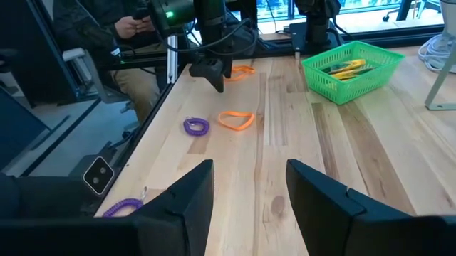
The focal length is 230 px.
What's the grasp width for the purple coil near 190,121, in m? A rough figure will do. 0.05 meters
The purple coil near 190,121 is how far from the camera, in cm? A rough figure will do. 44 centimeters
